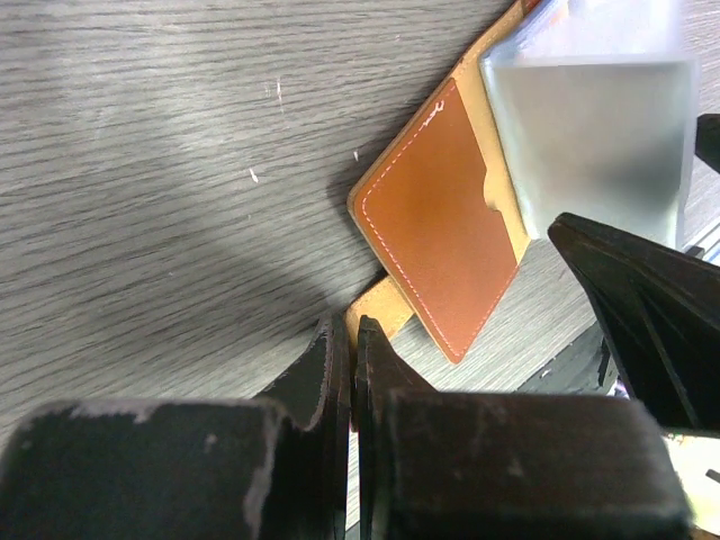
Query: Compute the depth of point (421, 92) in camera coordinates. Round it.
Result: Point (421, 92) lies at roughly 0.14 m from the camera.
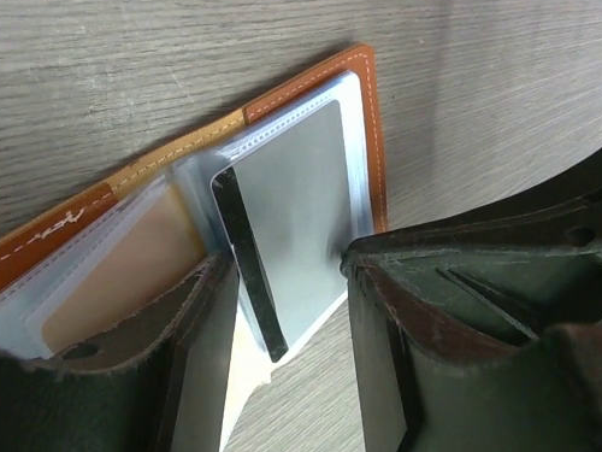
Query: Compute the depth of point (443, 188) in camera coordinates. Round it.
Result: Point (443, 188) lies at roughly 0.25 m from the camera.
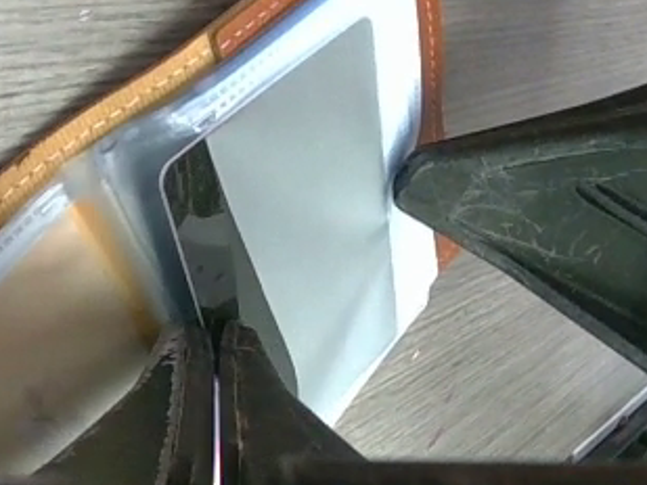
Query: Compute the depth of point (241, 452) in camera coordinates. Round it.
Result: Point (241, 452) lies at roughly 0.08 m from the camera.
